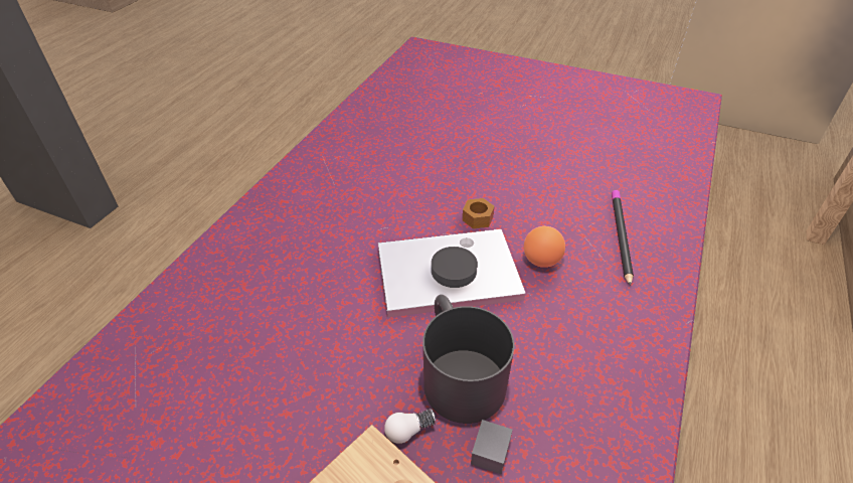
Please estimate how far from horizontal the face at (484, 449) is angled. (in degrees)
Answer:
0
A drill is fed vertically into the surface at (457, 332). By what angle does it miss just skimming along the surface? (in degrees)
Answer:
0
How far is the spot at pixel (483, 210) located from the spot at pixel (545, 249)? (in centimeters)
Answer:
11.1
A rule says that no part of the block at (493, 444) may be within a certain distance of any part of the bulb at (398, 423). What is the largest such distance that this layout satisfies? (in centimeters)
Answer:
3.5
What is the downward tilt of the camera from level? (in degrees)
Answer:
44
